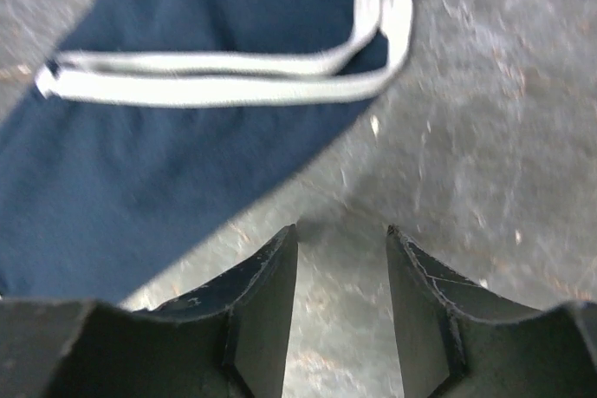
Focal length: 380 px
Is the navy cloth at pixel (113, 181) located at the right of the gripper, in this picture? Yes or no?
Answer: No
